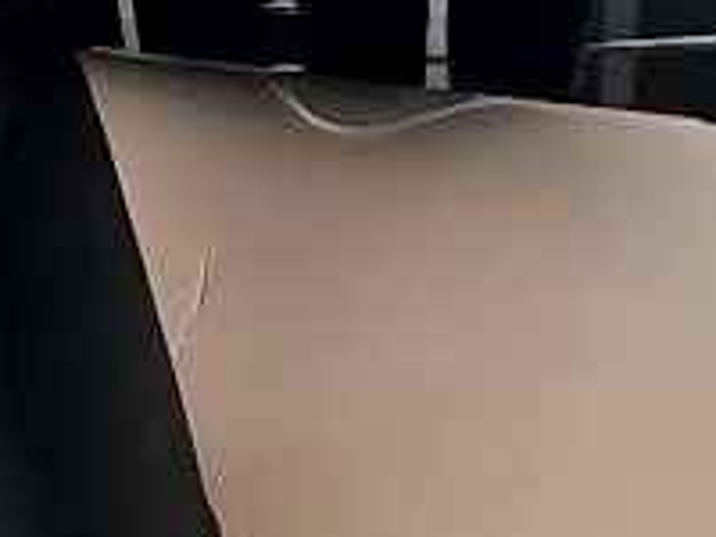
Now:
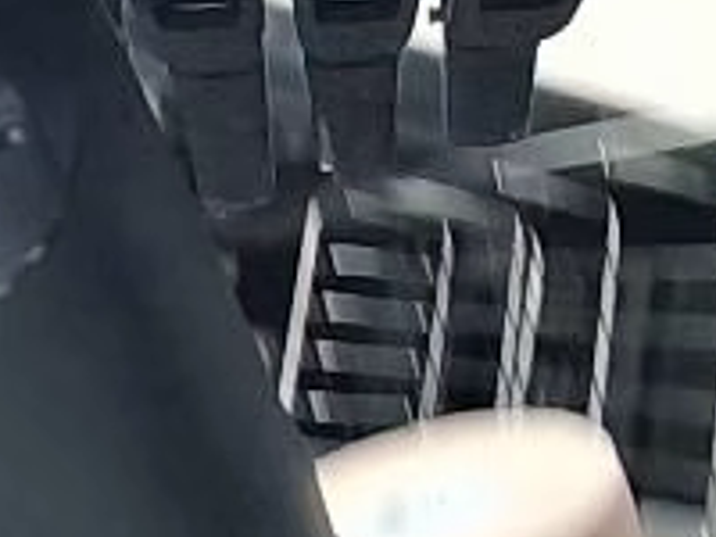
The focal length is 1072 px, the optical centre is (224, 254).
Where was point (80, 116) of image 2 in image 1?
on the gripper
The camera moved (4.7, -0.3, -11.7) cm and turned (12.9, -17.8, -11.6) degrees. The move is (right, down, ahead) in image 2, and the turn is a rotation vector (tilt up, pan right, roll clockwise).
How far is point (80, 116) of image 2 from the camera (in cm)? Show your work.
Same point in image 1: it moves with the camera, so can't triangulate
Estimated depth: about 6.7 cm
